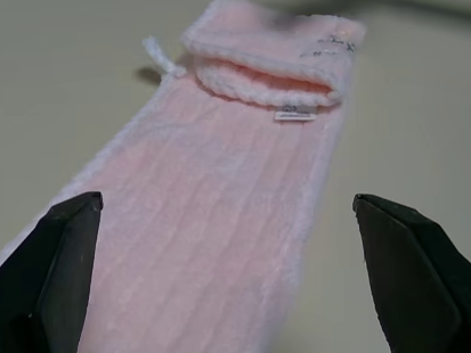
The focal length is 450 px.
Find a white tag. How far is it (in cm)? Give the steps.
Position in the image: (298, 113)
Endpoints: (275, 113), (316, 113)
Size in pixels = 316 − 275 = 41 px
Physical size ≈ 2.6 cm
Distance from the camera = focal length × physical size / size in pixels = 450 × 2.6 / 41 = 28.5 cm
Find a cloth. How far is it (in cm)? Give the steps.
Position in the image: (210, 186)
Endpoints: (63, 189), (302, 254)
Size in pixels = √((302 − 63)² + (254 − 189)²) = 248 px
Physical size ≈ 12.8 cm
Distance from the camera = focal length × physical size / size in pixels = 450 × 12.8 / 248 = 23.2 cm
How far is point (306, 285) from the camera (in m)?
0.201
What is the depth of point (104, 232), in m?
0.213
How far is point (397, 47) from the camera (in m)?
0.378
